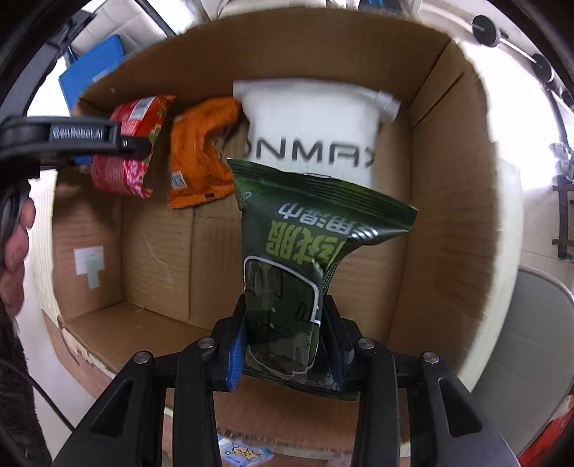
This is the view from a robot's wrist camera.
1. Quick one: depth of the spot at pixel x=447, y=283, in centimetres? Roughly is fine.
10 centimetres
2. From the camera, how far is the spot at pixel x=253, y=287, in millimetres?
87 millimetres
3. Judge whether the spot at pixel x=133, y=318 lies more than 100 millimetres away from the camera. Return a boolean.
true
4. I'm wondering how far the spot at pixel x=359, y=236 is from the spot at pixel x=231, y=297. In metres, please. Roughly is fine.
0.16 metres
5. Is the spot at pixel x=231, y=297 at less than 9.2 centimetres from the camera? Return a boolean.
false
